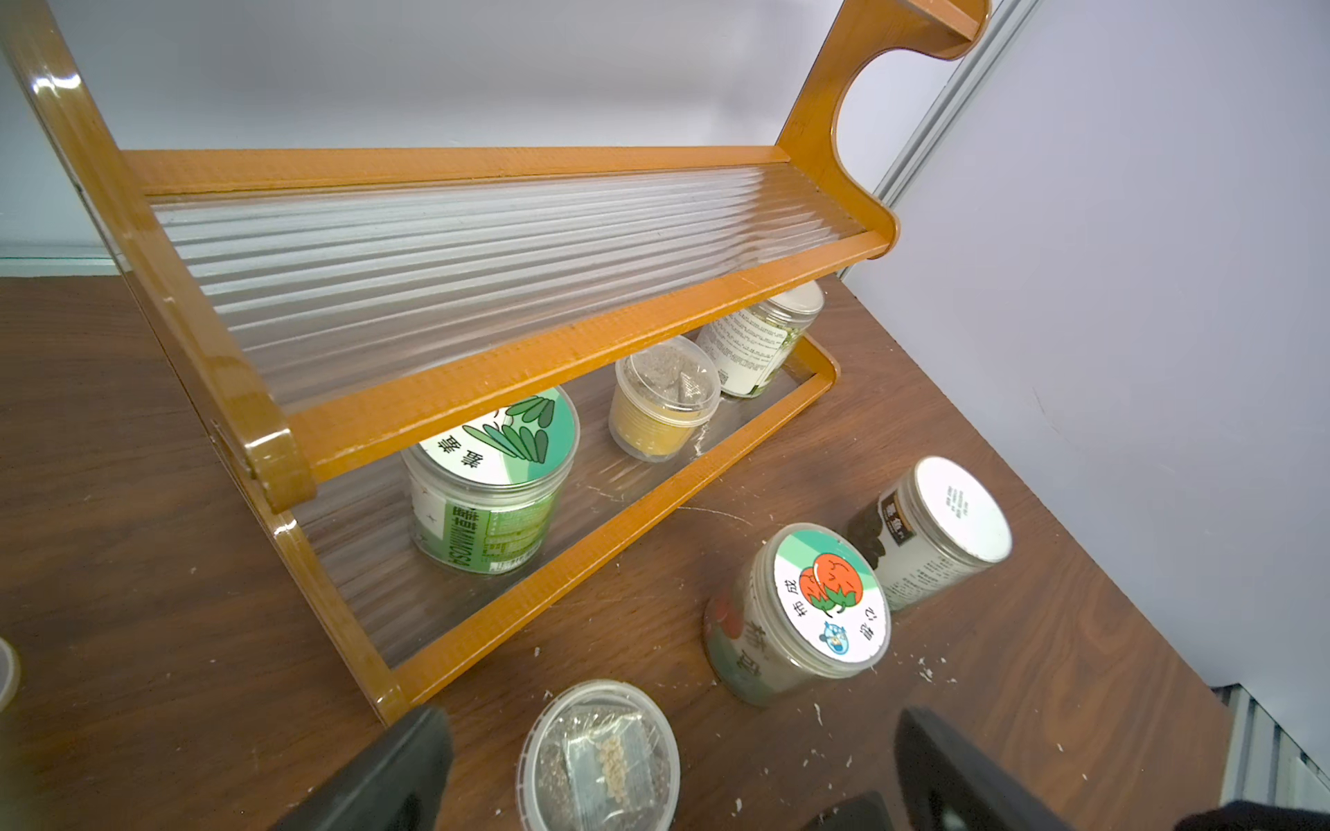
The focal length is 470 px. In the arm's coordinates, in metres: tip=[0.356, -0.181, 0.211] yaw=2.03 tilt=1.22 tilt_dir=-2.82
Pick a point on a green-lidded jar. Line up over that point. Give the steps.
Green-lidded jar: pixel (497, 483)
Going straight down, the gripper lands at: (548, 793)
Error right in the picture ≈ -0.047 m
Error up in the picture ≈ 0.103 m
Picture right, in the arm's axes = (cos(yaw), sin(yaw)) = (cos(2.03), sin(2.03)) = (-0.443, 0.896)
Picture up, in the arm's axes = (-sin(yaw), cos(yaw)) = (-0.896, -0.443)
Move = error right * picture right + error up * picture up = -0.047 * (-0.443, 0.896) + 0.103 * (-0.896, -0.443) = (-0.071, -0.088) m
Target = tip + move = (0.356, -0.181) + (-0.071, -0.088) = (0.285, -0.269) m
Distance to move = sqrt((-0.071)^2 + (-0.088)^2) = 0.113 m
Lined up before moving (within 0.02 m)? 0.113 >= 0.02, so no
